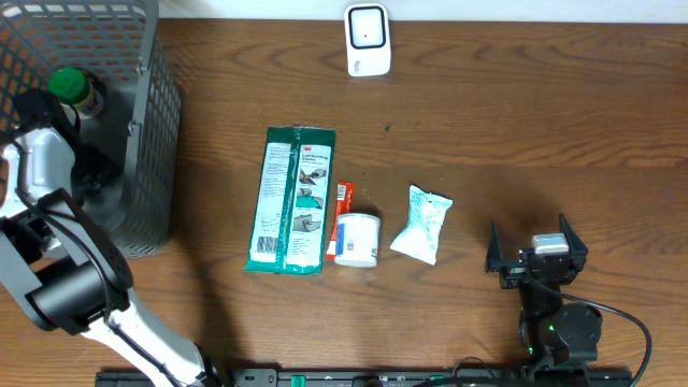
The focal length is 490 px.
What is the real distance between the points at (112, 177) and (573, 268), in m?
0.741
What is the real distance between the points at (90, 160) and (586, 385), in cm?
77.8
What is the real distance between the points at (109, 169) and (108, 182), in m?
0.025
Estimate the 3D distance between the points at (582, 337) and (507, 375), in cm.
17.2
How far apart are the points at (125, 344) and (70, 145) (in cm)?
27.7
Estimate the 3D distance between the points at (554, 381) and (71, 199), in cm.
61.3
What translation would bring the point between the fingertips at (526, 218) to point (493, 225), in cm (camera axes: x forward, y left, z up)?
-0.5, 5.2, -1.0
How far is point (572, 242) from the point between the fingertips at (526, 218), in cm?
8.0
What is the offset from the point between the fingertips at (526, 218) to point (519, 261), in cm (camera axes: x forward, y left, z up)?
-6.1, 3.2, -5.9
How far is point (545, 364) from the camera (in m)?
0.637
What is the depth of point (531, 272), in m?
0.695
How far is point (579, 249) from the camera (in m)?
0.694
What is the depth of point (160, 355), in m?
0.606
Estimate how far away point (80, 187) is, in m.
0.795
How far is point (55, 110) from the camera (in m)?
0.730
